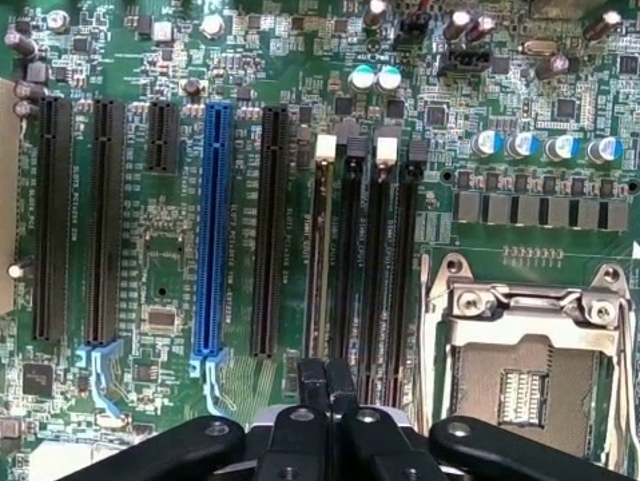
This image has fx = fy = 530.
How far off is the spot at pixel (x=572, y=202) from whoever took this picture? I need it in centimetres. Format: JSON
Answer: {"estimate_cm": 19}
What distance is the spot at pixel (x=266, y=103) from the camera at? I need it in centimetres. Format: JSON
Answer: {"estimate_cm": 19}
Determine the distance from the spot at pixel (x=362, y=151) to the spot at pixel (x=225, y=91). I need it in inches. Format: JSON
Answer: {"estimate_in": 2}
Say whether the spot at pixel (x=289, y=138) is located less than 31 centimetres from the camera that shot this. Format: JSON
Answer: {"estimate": true}
